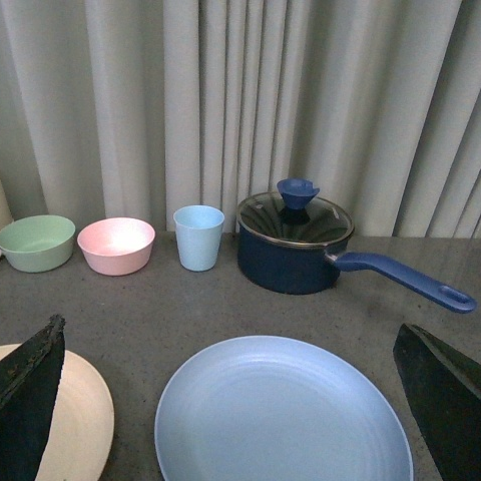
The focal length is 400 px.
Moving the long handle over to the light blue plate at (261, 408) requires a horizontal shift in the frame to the left.
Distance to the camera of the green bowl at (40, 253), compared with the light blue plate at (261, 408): farther.
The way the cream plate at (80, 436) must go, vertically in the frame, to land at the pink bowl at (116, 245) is up.
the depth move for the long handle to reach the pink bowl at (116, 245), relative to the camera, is farther
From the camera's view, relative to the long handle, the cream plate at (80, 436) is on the left.
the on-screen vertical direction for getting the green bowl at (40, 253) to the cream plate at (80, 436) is down
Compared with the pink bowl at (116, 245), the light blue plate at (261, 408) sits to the right in the photo.
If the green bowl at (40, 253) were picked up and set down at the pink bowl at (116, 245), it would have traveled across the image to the right.
